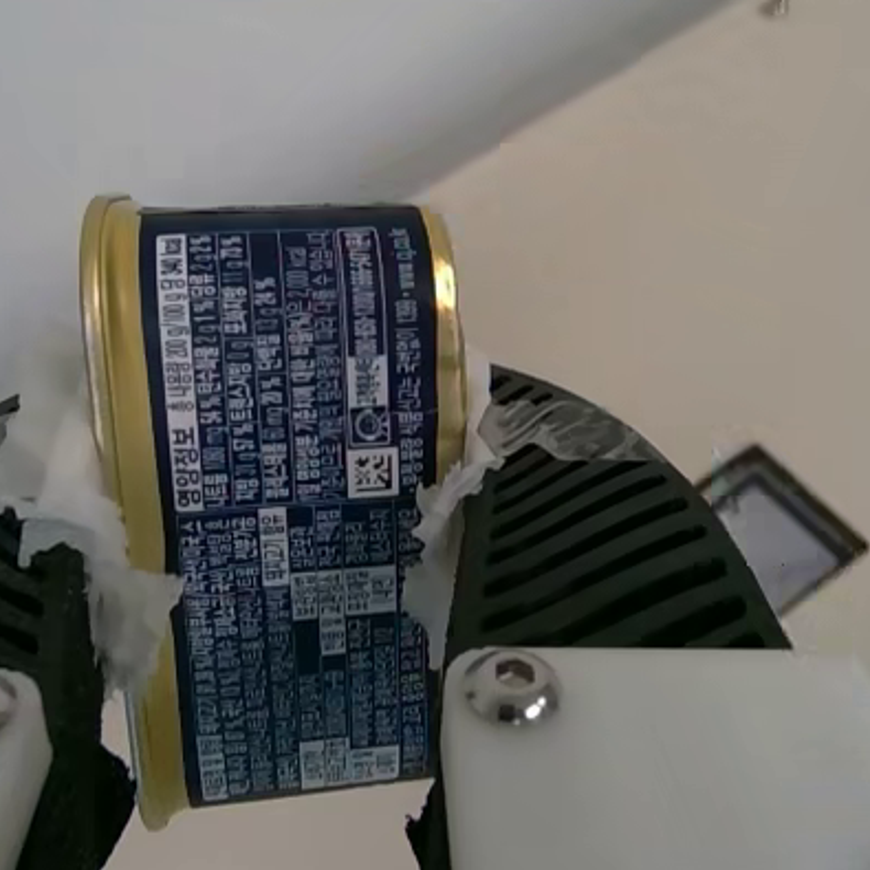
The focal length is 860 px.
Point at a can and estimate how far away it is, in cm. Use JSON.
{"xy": [278, 368], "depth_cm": 10.5}
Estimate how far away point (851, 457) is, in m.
0.303
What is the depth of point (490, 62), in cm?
43.9
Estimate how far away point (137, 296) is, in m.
0.102
